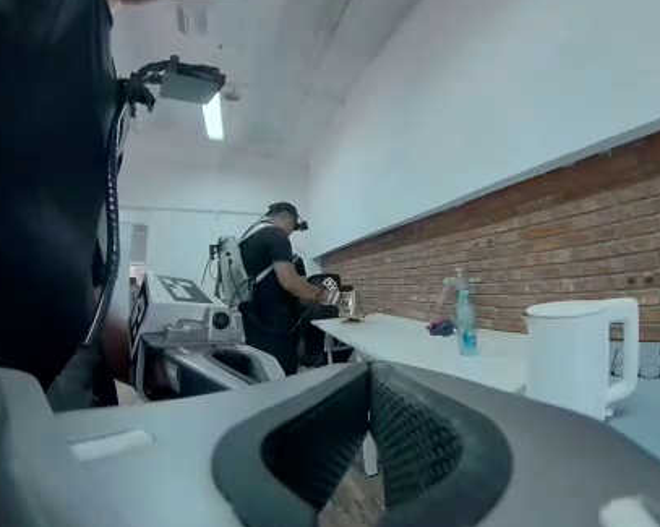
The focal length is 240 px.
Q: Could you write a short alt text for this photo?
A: A person in a dark cap and T-shirt with a pack on their back works at a white table beside a partly brick wall.
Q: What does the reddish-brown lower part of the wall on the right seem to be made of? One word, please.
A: Brick
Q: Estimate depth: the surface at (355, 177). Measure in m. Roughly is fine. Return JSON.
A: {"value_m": 2.2}
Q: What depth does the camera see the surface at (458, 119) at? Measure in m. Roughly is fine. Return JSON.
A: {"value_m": 1.0}
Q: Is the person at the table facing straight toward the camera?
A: No, they're turned sideways.
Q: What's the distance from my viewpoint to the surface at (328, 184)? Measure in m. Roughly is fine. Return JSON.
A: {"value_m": 3.1}
